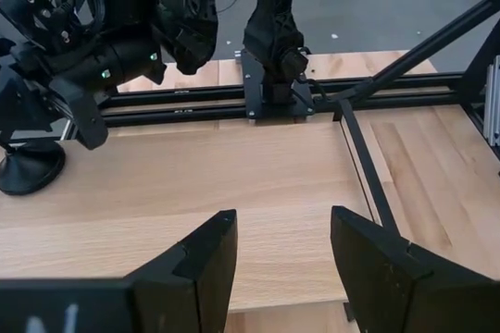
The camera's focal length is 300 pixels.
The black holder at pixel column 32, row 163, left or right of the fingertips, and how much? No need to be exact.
left 0.24 m
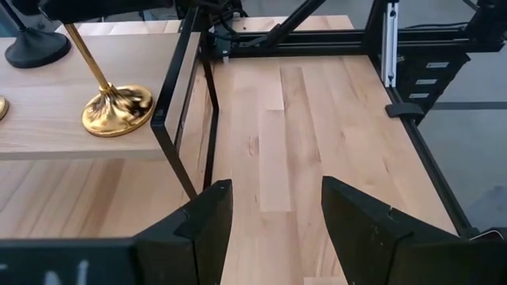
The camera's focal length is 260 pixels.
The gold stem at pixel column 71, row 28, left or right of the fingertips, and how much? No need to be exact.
left 0.14 m
